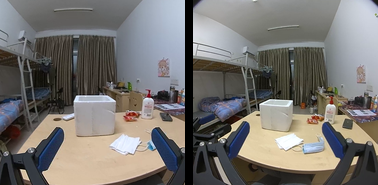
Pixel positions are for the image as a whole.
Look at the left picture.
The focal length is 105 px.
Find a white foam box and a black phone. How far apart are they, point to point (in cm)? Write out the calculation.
White foam box: at (95, 115), depth: about 43.0 cm
Black phone: at (166, 116), depth: about 65.7 cm
Offset in the image plane: about 47.9 cm
Depth offset = 65.7 - 43.0 = 22.7 cm
Straight-line distance = sqrt(offset in the image plane^2 + depth offset^2) = sqrt(47.9^2 + 22.7^2) = 53.0 cm
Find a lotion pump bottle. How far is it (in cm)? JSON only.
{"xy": [147, 105], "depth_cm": 64.7}
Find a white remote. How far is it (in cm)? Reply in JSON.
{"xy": [68, 116], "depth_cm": 63.5}
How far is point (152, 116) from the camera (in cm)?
66.3
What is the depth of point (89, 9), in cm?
219.5
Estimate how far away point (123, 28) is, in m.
3.059
